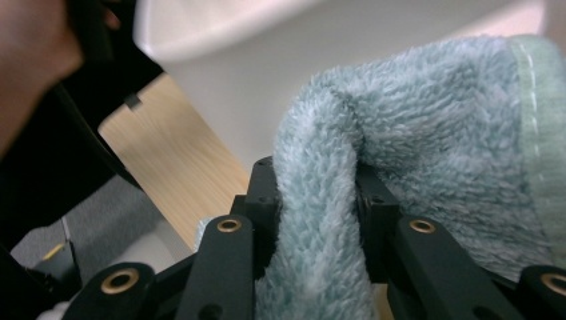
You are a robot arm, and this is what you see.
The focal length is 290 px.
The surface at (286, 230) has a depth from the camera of eight centimetres.
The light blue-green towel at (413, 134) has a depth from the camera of eight centimetres.
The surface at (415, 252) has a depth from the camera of six centimetres.
